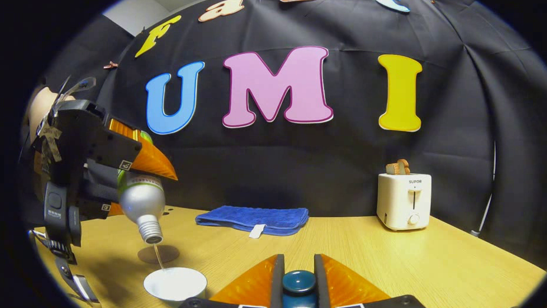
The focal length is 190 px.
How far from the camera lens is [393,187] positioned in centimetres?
41.0

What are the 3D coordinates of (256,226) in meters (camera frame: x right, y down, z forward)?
(-0.056, 0.242, 0.521)

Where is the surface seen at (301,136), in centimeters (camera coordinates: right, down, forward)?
(9.1, -6.5, 61.9)

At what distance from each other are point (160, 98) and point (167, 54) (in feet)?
0.877

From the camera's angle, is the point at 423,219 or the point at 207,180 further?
the point at 207,180

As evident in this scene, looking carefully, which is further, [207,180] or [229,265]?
[207,180]

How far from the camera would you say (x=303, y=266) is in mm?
283

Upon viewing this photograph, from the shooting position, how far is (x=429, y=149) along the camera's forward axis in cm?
49.6

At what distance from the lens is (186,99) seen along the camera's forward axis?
682 millimetres

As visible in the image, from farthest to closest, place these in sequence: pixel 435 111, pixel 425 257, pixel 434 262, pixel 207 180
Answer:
pixel 207 180, pixel 435 111, pixel 425 257, pixel 434 262

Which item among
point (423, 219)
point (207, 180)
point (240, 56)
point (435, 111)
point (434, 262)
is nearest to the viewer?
point (434, 262)

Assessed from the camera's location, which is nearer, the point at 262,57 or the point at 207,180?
the point at 262,57

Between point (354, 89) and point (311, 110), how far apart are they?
168 mm

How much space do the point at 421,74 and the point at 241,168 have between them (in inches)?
30.57

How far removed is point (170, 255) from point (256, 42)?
0.804 metres

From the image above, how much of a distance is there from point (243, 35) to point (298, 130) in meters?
0.515

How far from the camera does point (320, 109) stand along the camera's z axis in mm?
589

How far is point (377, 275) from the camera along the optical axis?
0.691 feet

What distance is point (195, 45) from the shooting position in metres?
0.668

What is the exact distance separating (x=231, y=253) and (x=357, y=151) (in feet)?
1.677

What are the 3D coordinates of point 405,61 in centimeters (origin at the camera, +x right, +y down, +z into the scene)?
(44.6, -39.7, 47.8)

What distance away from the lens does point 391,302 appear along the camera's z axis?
0.045m

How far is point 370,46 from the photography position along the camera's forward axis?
515mm
